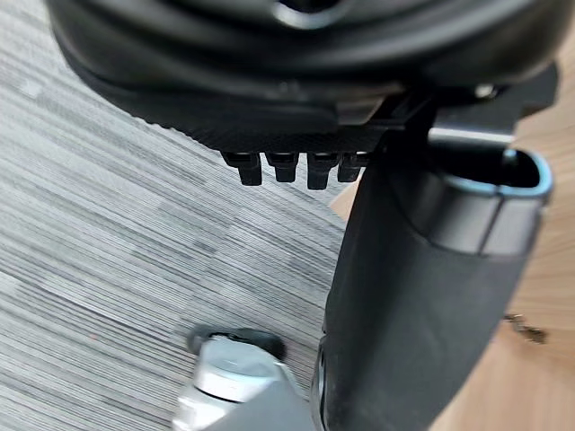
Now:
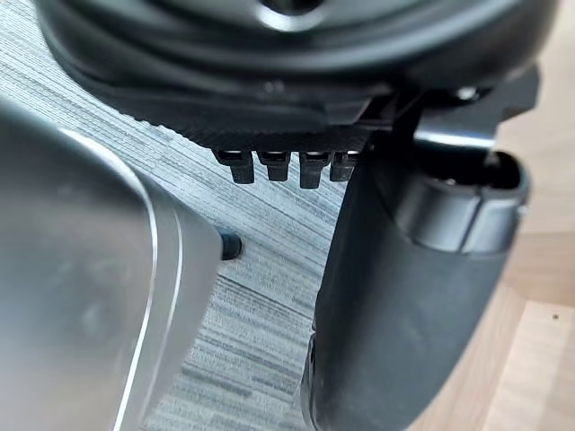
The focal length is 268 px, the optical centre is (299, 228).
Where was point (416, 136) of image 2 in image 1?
moved
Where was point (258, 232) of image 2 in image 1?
[299, 331]
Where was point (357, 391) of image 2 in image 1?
moved
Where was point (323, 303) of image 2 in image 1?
on the gripper
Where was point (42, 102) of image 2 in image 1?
[102, 232]
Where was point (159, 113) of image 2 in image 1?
on the gripper
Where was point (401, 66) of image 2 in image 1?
on the gripper
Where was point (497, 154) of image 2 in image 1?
on the gripper
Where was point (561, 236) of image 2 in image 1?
out of view
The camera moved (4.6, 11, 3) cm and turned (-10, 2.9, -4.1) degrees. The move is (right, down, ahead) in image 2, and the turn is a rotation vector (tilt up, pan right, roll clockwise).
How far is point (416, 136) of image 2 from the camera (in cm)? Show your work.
Match in image 1: it moved, so can't triangulate
Estimated depth: about 4.9 cm
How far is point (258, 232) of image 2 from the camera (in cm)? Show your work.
Match in image 1: (299, 331)
Lens distortion: small
With the camera's turn undone = (299, 331) rotated by (10, -2.9, 4.1) degrees = (280, 280)
Parallax in y = 280 - 232 = 48 px
Pixels from centre = 280 - 228 = 52 px
Depth = (focal length * move down - pixels from centre * move ahead) / parallax = (268 * 11 - 52 * 3) / 48 = (2948 - 156) / 48 = 2792 / 48 = 58.2 cm
